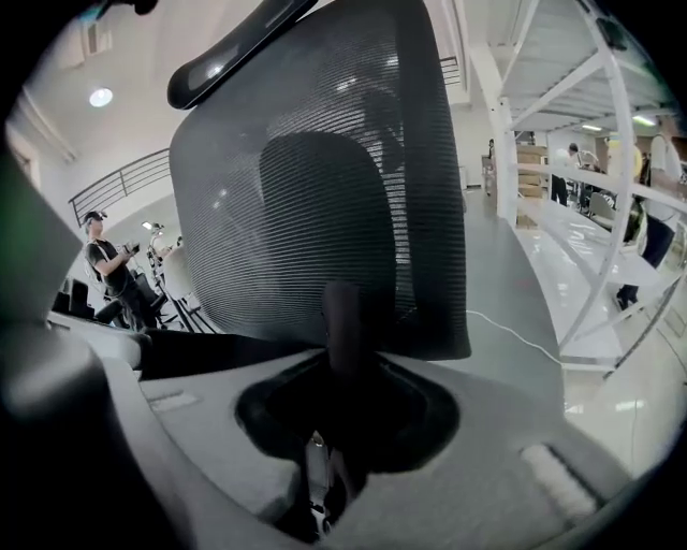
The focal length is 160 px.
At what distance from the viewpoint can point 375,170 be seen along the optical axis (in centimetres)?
11.6

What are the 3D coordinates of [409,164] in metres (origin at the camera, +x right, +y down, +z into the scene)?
(0.047, -0.079, 0.107)

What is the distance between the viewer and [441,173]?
103 mm

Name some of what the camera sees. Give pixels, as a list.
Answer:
- dark strap (344, 323)
- person (106, 269)

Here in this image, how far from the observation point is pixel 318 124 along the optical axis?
121 mm

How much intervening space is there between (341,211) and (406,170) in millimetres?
59

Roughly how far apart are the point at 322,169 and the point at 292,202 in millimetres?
39

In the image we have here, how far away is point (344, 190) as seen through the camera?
0.124 m

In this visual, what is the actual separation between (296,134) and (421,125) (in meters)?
0.111

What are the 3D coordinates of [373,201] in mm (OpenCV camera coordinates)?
(20, -53, 121)

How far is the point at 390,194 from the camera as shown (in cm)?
11.7

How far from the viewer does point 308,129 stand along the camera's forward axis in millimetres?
121

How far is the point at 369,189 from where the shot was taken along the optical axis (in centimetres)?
11.9

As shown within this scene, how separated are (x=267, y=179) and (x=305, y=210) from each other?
5.4 cm

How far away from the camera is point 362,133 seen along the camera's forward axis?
11.3 centimetres
